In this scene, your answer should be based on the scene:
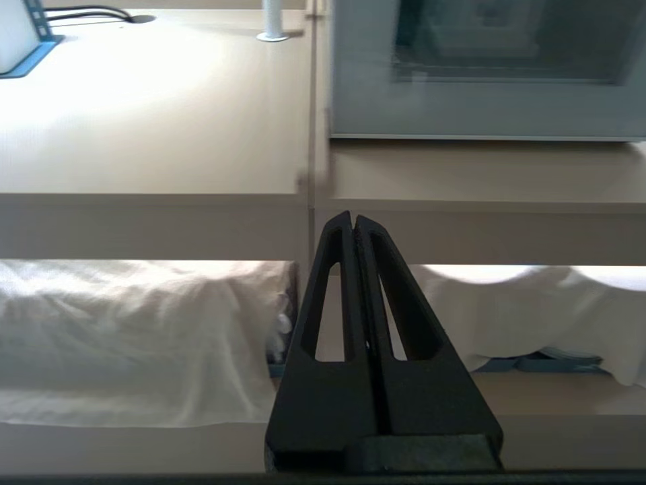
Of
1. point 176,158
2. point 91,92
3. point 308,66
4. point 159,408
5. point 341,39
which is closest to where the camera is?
point 341,39

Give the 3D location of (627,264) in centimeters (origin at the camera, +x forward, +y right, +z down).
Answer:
(51.5, 35.6, 2.6)

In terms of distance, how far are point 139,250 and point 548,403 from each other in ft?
2.499

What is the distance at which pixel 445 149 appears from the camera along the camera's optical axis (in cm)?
51.3

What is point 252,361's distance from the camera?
76.9cm

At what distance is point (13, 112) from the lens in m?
0.564

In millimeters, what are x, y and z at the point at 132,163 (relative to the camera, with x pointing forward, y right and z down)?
(478, -209, -87)

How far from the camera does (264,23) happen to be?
861mm

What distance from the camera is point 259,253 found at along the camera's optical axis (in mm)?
499

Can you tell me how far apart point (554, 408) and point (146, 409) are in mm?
746

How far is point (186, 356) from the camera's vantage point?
2.489 feet

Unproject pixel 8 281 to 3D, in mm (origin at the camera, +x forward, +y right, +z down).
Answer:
(761, -559, 69)

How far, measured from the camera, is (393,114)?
1.593ft

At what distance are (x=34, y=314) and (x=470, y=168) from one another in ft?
2.448

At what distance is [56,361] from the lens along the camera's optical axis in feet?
2.553

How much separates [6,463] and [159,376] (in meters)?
0.488

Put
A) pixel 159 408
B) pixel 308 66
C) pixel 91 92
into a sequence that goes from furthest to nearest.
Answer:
pixel 159 408 > pixel 308 66 > pixel 91 92

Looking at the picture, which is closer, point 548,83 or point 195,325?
point 548,83

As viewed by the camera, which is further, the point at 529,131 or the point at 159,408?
the point at 159,408

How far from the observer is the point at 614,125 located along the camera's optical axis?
49.9 centimetres

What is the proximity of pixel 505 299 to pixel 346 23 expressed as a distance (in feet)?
1.675

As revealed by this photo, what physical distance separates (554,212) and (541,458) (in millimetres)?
730

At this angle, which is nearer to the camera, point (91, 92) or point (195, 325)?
point (91, 92)
